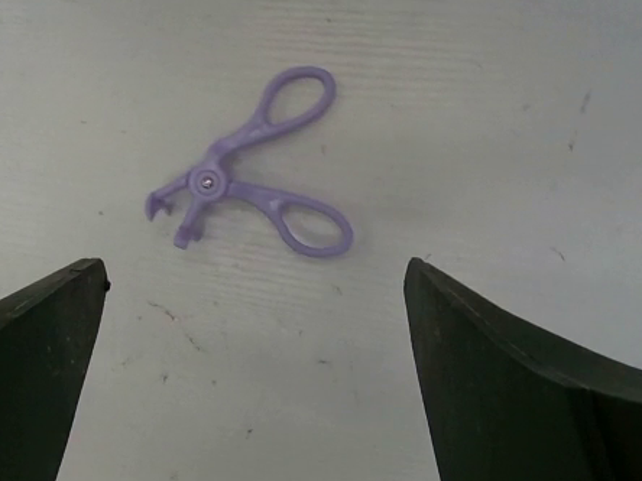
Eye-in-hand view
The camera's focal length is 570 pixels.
closer to viewer point 404,81 vs point 172,334 - point 404,81
extra depth of point 78,278 over point 563,403 - 5.3 cm
distance point 404,81 to point 223,77 - 8.1 cm
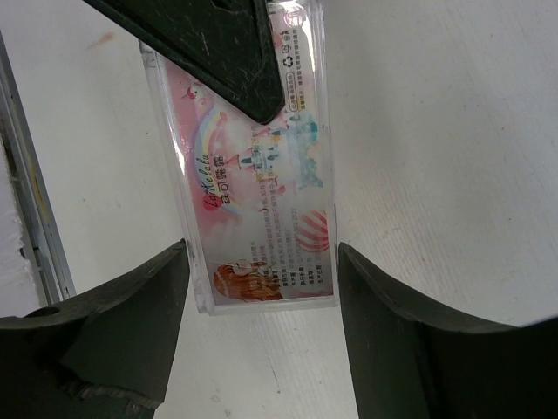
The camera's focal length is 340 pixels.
closer to viewer point 459,239 vs point 114,60 - point 459,239
extra depth of point 111,206 over point 178,79 - 19.2 cm
distance point 447,231 to point 114,60 - 33.2 cm
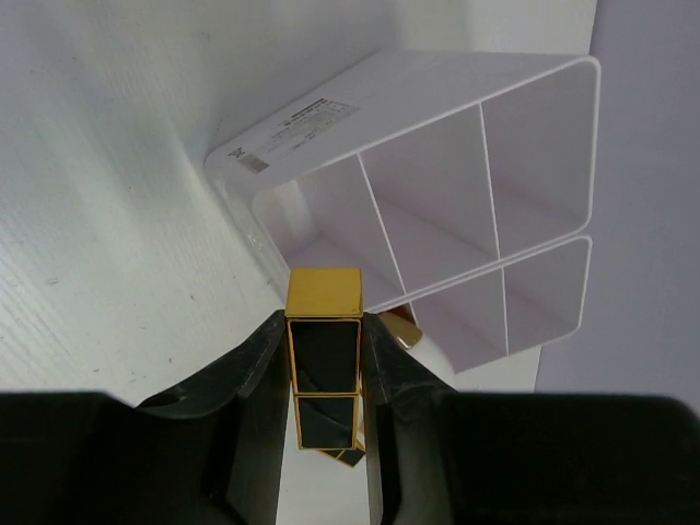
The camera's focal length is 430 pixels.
closer to viewer point 654,229 vs point 279,418 - point 279,418
distance point 214,182 to point 131,226 - 5.0 cm
